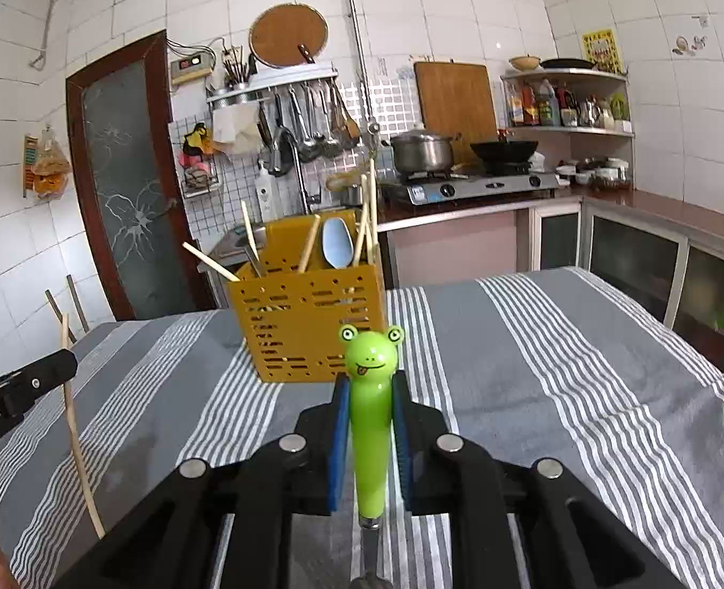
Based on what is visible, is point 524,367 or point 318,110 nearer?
point 524,367

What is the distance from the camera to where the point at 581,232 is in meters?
1.212

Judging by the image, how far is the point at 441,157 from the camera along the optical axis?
1.157 meters

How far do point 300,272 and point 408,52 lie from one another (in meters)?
1.595

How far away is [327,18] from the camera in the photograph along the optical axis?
3.838 ft

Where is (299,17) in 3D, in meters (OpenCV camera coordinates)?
(-0.308, -1.312, 1.125)

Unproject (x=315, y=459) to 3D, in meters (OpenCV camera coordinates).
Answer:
(-0.012, 0.041, 0.074)

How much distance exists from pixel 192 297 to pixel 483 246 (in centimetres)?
141.6

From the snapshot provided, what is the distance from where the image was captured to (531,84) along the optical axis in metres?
1.383

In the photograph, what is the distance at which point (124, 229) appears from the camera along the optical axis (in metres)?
1.353

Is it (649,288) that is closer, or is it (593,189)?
(649,288)

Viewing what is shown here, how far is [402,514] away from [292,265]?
28.6 cm

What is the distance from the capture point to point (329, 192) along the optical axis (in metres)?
1.449

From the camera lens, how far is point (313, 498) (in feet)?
0.206

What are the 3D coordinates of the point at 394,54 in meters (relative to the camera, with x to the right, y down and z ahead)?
(0.154, -1.190, 1.307)

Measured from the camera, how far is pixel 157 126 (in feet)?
3.938

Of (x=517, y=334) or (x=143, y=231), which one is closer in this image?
(x=517, y=334)

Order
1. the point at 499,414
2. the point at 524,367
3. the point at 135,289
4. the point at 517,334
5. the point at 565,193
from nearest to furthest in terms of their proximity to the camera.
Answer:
the point at 499,414 < the point at 524,367 < the point at 517,334 < the point at 565,193 < the point at 135,289

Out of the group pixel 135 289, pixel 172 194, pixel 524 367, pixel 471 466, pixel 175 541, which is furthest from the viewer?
pixel 135 289

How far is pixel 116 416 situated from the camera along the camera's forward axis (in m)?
0.312

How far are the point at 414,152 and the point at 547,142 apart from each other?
1107 mm

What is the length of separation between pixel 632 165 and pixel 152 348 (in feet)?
6.993

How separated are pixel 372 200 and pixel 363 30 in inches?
58.41
